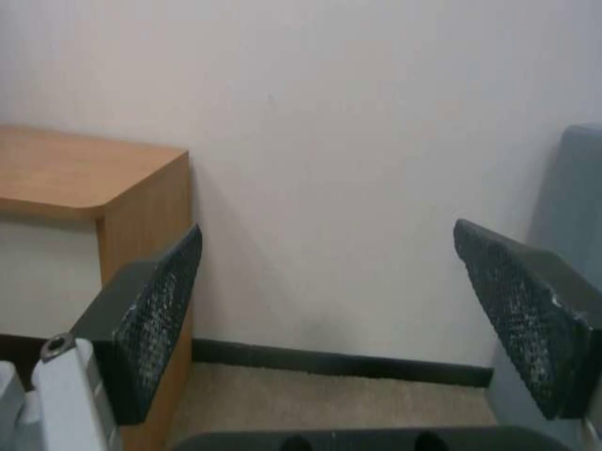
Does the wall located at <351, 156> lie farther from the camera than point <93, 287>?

Yes

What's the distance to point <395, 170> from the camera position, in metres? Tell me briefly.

In this image, the depth of point <395, 170> is roughly 0.722 m.

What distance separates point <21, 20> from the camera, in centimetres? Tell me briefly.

The depth of point <21, 20> is 62.0 cm.

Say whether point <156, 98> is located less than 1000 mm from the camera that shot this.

Yes

